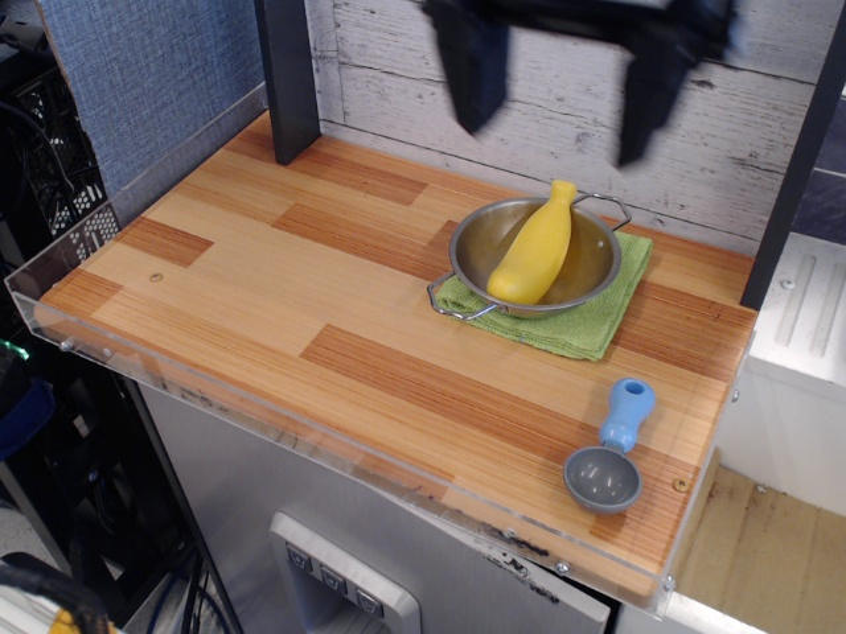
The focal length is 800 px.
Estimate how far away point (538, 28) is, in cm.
25.1
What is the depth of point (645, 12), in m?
0.23
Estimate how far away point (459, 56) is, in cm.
26.2
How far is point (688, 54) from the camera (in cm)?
23.3
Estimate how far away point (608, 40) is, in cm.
24.2
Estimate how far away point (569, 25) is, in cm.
24.5
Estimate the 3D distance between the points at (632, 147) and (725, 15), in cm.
4.6
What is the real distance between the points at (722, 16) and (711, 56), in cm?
1.1
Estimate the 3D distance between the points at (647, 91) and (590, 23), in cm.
2.7
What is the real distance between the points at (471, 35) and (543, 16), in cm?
2.4
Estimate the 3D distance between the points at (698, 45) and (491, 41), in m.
0.07
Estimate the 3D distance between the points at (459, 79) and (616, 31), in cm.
5.5
